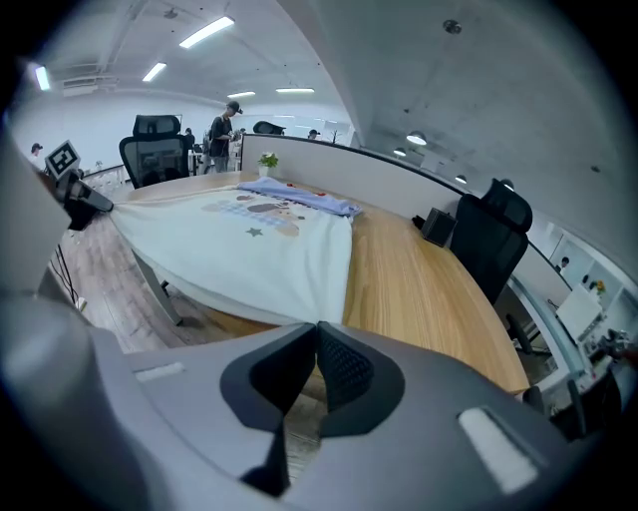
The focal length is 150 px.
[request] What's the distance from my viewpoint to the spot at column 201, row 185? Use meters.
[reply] Roughly 0.470 m from the viewpoint.
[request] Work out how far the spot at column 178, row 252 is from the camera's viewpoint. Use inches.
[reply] I'd estimate 6.7 in.
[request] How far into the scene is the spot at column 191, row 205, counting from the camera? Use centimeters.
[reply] Close to 30.7 cm.
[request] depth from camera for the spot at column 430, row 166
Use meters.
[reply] It's about 4.749 m away.
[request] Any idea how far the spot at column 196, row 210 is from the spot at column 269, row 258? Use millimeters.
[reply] The distance is about 257 mm.
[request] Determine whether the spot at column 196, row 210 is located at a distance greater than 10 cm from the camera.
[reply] yes
